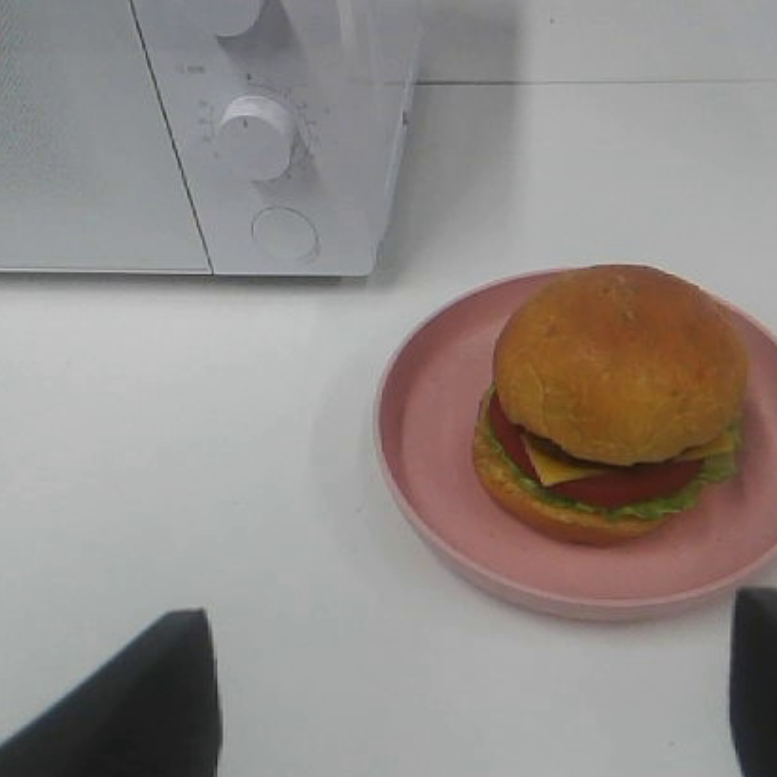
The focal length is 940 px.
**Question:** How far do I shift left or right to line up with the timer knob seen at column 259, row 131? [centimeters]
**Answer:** For the timer knob seen at column 259, row 131: 8.7 centimeters to the left.

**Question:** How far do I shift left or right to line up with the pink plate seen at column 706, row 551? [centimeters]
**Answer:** For the pink plate seen at column 706, row 551: 11.2 centimeters to the right.

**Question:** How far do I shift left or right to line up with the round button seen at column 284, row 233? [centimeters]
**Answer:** For the round button seen at column 284, row 233: 8.7 centimeters to the left.

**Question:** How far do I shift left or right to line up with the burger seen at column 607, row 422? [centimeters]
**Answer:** For the burger seen at column 607, row 422: 6.2 centimeters to the right.

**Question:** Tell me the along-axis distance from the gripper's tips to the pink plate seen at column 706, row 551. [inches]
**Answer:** Something like 10.3 inches.

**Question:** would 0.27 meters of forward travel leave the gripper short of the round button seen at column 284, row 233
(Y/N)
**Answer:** Y

